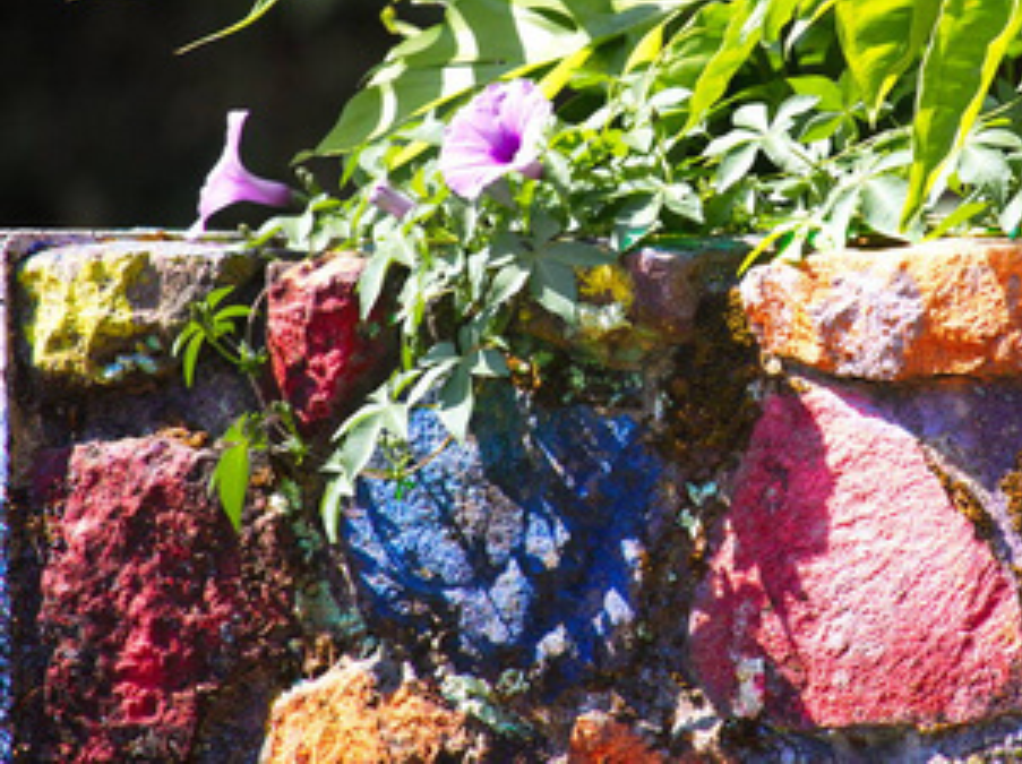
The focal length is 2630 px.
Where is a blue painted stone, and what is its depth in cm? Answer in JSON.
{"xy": [511, 538], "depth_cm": 137.2}
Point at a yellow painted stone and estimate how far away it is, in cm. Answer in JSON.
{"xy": [117, 303], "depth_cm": 144.9}
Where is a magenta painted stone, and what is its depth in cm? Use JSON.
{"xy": [850, 582], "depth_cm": 129.7}
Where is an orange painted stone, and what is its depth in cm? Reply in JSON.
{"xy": [925, 310], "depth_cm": 126.4}
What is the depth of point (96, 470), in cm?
145.8
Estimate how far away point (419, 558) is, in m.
1.395
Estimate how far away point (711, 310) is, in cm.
134.2
